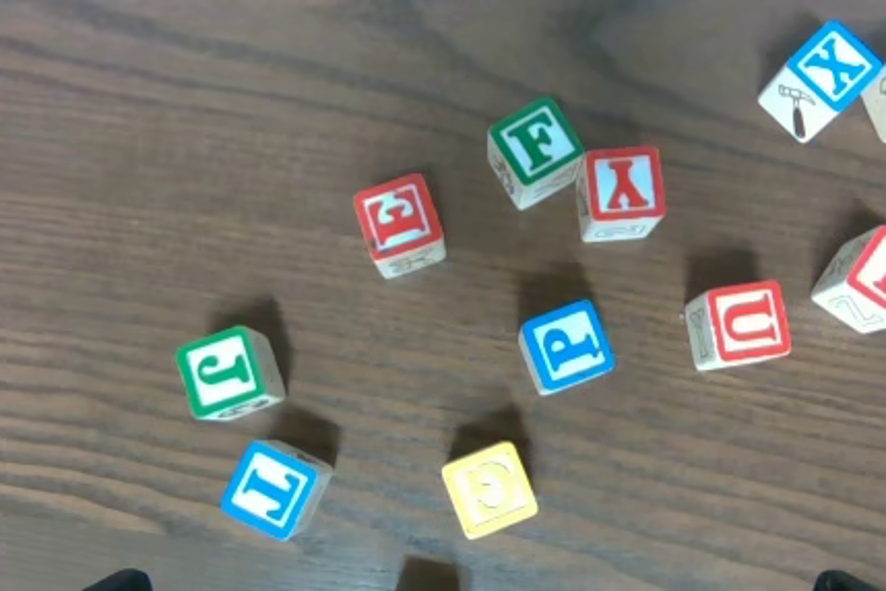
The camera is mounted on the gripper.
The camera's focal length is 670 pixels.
Measured across, the green-lettered cube near (228, 360) comes to 36 millimetres.
The real width of the yellow cube near (484, 476) is roughly 30 millimetres.
Seen from the camera, the red-lettered cube near (393, 205) lies at a depth of 272 millimetres.
